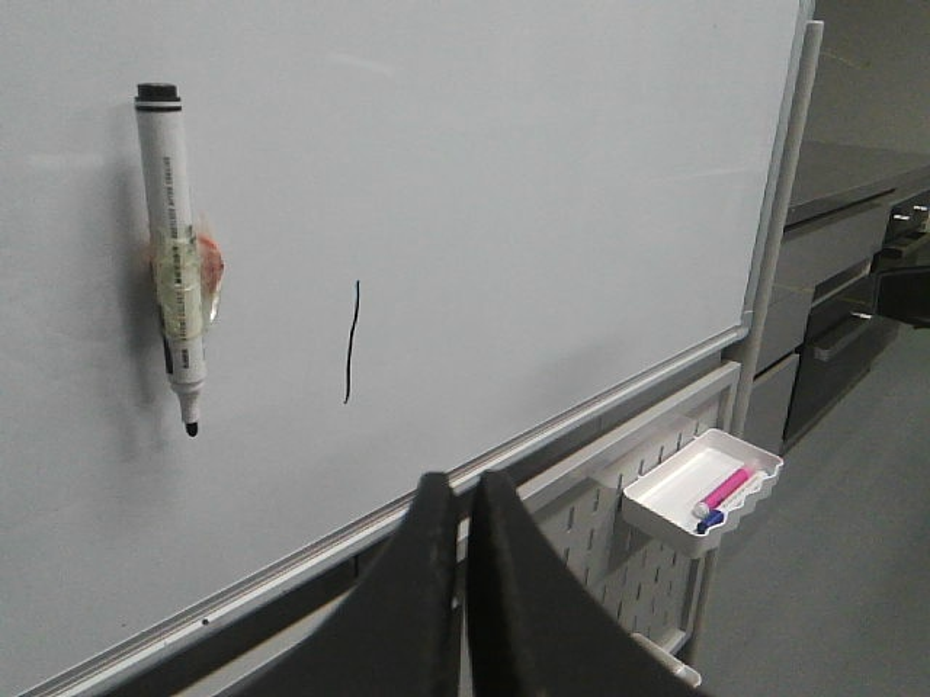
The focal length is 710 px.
For reaching the whiteboard near [531, 177], does the pink marker near [744, 472] go up or down in the picture?
up
With the gripper camera fixed, should the white marker near [176, 260] be shifted right or left to centre it horizontally?
right
Looking at the picture, would you say the white marker near [176, 260] is left or right of the pink marker near [744, 472]?
left
If a person carried the white tray near [660, 500] to the white marker near [176, 260], would they be moving it farther from the camera or closer to the camera?
closer
Answer down or up: on screen, which way is the white marker near [176, 260] from the white tray near [660, 500]?
up
From the camera's view, to reach the white marker near [176, 260], which way must the white tray near [660, 500] travel horizontally?
left
The pink marker near [744, 472] is the goal; which way does the whiteboard near [531, 177] move relative to the camera: farther or closer?
farther
To get to the whiteboard near [531, 177], must the pink marker near [744, 472] move right or left in the picture?
left
